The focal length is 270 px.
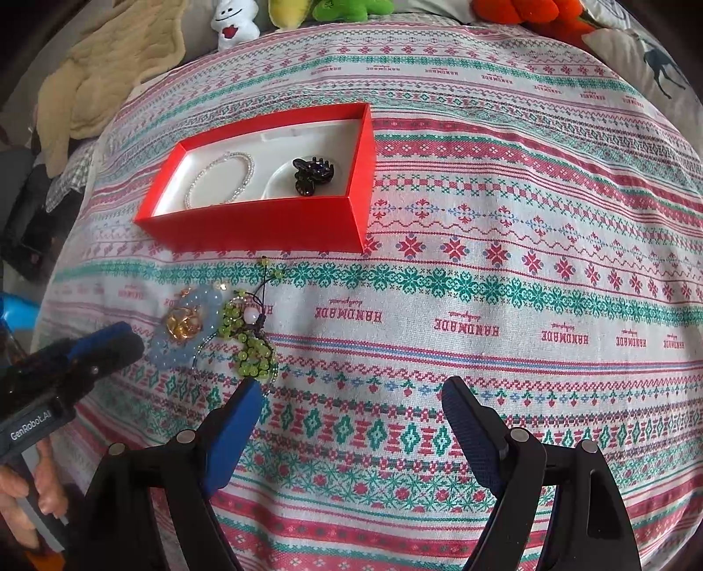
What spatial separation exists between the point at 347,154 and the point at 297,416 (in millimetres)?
165

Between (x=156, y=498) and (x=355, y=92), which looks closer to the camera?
(x=156, y=498)

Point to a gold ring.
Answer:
(184, 326)

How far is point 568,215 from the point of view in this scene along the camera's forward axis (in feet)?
0.509

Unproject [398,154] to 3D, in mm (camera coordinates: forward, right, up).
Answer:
(197, 38, 129)

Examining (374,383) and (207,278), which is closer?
(374,383)

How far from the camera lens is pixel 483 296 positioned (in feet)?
0.502

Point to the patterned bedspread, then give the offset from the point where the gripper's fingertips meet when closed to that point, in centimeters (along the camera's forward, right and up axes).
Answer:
[483, 263], offset (2.8, 8.3, 6.6)

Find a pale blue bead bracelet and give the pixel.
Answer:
[175,351]

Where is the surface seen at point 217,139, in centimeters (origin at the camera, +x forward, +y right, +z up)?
(18.2, -11.9, 15.0)

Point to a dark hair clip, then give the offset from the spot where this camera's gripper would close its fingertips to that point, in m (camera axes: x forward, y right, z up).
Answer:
(313,174), offset (0.014, -0.024, 0.116)

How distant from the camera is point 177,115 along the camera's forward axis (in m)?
0.293

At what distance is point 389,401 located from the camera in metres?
0.143

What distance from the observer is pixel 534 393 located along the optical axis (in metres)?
0.133

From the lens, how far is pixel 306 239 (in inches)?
6.61

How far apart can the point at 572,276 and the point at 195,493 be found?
22.8 cm

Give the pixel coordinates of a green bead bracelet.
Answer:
[250,346]

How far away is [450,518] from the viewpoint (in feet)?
0.361

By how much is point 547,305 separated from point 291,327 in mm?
168

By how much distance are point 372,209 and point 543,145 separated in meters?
0.186

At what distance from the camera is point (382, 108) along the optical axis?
0.199 metres

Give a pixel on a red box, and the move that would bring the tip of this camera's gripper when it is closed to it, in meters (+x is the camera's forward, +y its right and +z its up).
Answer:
(263, 224), offset (0.025, -0.055, 0.089)

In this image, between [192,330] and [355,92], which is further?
[355,92]
